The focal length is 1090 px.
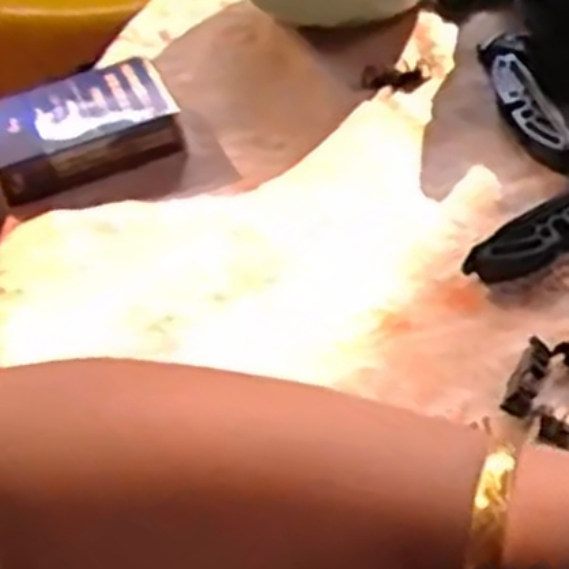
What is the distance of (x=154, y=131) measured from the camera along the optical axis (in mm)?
516

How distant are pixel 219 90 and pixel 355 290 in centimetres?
15.9

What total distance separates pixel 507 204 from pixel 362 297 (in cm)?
8.1

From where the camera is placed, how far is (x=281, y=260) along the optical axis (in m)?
0.469

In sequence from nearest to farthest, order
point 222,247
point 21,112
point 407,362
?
point 407,362 → point 222,247 → point 21,112

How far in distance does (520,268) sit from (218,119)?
0.172 meters

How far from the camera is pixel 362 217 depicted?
47.7cm

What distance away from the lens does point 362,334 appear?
17.06 inches

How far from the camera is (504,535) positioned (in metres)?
0.265

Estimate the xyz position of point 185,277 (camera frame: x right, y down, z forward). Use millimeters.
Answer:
(-41, -3, 461)

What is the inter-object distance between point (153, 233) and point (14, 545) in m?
0.207

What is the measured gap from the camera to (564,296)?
433 millimetres

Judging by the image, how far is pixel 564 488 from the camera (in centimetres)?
27.1

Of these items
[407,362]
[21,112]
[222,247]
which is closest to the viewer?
[407,362]

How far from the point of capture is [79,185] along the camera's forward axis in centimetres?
51.7

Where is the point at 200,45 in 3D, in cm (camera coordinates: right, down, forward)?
(-4.5, -12.9, 58.8)

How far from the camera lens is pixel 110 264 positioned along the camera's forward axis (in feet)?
1.555

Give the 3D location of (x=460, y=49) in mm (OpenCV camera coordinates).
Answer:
(90, -120, 547)

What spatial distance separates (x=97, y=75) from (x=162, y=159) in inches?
2.14

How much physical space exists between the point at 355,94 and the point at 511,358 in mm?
183

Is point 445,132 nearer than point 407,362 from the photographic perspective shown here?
No

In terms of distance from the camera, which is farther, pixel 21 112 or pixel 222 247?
pixel 21 112

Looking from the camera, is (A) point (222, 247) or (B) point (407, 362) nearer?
(B) point (407, 362)
